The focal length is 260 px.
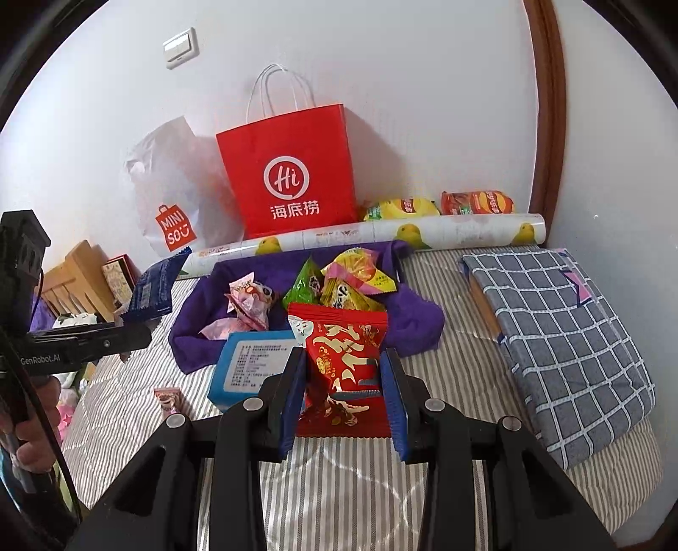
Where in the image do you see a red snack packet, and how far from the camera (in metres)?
(343, 352), 0.117 metres

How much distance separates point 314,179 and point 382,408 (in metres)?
0.409

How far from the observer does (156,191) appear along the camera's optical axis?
1.293ft

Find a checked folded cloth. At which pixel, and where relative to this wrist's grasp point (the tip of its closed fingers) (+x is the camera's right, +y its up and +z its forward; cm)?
(559, 331), offset (27.1, -1.7, 11.5)

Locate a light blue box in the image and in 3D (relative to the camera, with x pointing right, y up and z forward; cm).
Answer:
[254,364], at (-8.8, -7.4, 23.8)

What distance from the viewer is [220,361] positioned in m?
0.247

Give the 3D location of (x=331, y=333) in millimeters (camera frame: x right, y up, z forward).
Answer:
(-6, -21, 123)

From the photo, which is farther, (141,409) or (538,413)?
(141,409)

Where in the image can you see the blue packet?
(155, 288)

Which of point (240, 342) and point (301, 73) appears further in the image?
point (301, 73)

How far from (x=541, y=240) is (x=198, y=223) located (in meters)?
0.694

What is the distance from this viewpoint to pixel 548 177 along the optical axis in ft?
1.448

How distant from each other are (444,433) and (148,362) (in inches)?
17.47

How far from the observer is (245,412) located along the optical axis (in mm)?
71

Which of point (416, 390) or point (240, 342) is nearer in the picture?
point (416, 390)

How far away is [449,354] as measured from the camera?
28.6 cm

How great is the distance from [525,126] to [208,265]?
76.6 centimetres

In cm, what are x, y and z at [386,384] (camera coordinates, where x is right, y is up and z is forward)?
(1.7, -3.9, 10.1)

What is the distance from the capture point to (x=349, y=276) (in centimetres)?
36.4

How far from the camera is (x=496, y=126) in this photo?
42.3 centimetres

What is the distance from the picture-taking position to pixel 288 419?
0.076m
